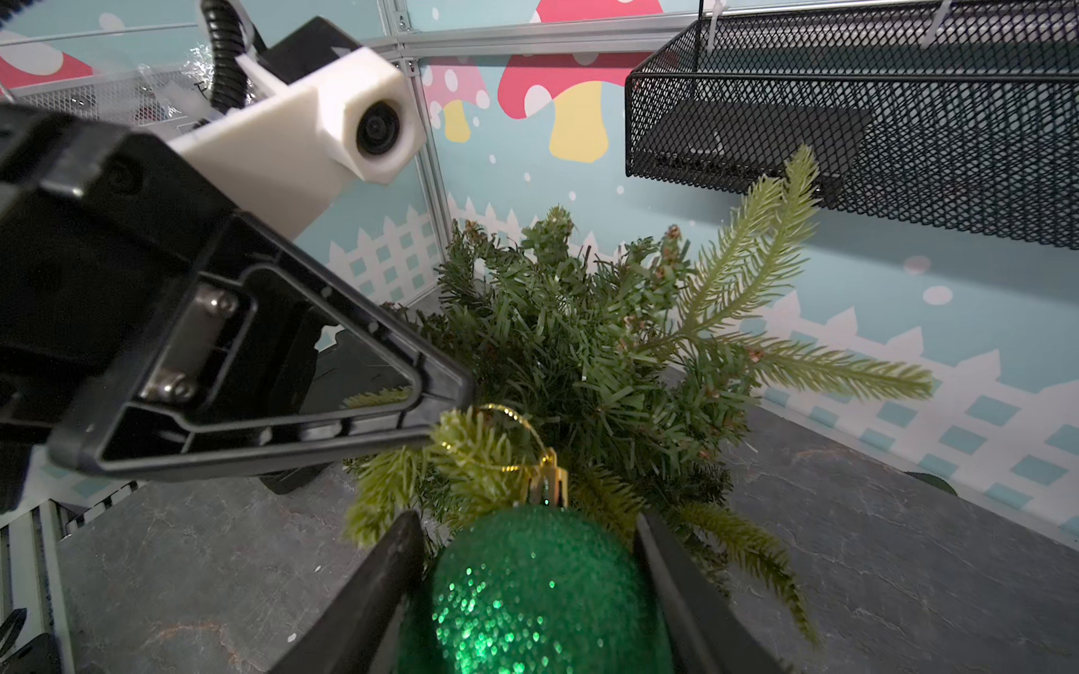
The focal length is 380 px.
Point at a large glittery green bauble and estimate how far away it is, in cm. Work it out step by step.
Location: (534, 597)
Edge pixels: (420, 589), (649, 589)
Apparent span = 649 - 420 = 229 px
True span ≈ 4.6 cm
Depth = focal length · true span / apparent span = 380 · 4.6 / 229 = 7.6 cm
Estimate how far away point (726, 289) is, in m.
0.183
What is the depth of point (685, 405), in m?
0.161
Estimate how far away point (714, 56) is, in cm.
39.0
